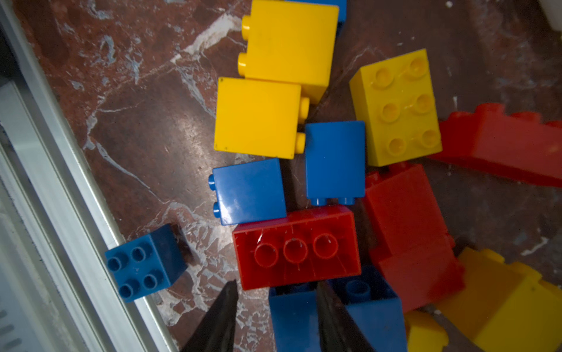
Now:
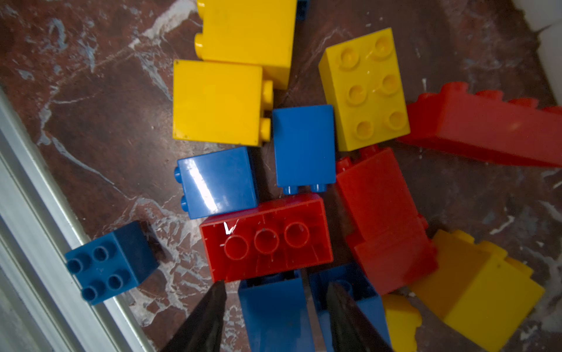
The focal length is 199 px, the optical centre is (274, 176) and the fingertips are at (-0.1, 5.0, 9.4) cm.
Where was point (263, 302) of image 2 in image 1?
[289, 311]
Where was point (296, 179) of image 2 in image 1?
[326, 191]
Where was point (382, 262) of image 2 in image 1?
[407, 278]
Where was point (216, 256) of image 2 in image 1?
[246, 262]
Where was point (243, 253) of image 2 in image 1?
[272, 261]
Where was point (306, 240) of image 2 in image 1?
[334, 252]
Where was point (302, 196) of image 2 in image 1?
[329, 208]
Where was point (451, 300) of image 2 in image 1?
[482, 321]
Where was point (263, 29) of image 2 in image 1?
[305, 50]
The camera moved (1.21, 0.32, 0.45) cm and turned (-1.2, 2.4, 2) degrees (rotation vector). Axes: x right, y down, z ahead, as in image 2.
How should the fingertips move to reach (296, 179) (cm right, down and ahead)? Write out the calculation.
In image 1: (326, 191)
Lens distortion: small
Corrected for the turn = (326, 191) rotated by (1.2, -2.4, -2) degrees = (318, 185)
Disparity in x = 318 - 296 = 22 px
Pixels from centre = 318 - 274 = 44 px
Depth = (focal length · move right - pixels from centre · move ahead) / disparity = (199 · 1.21 - 44 · 0.45) / 22 = (240.79 - 19.8) / 22 = 220.99 / 22 = 10.0 cm
Right of the camera = (x - centre x) · depth / focal length = (296 - 274) · 10.0 / 199 = 1.1 cm
Down from the camera = (y - centre y) · depth / focal length = (179 - 176) · 10.0 / 199 = 0.2 cm
Offset = (right, down, depth) - fingertips = (1.1, 0.2, 10.0) - (-0.1, 5.0, 9.4) = (1.2, -4.8, 0.6) cm
Is that point where the fingertips would close? no
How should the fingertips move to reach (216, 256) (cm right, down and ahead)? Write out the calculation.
In image 1: (246, 262)
Lens distortion: small
Corrected for the turn = (246, 262) rotated by (1.2, -2.4, -2) degrees = (241, 259)
Disparity in x = 241 - 216 = 25 px
Pixels from centre = 241 - 274 = -33 px
Depth = (focal length · move right - pixels from centre · move ahead) / disparity = (199 · 1.21 - (-33) · 0.45) / 25 = (240.79 - (-14.85)) / 25 = 255.64 / 25 = 10.2 cm
Right of the camera ≈ -2.9 cm
Down from the camera ≈ 3.8 cm
Offset = (right, down, depth) - fingertips = (-2.9, 3.8, 10.2) - (-0.1, 5.0, 9.4) = (-2.8, -1.2, 0.8) cm
Is that point where the fingertips would close? maybe
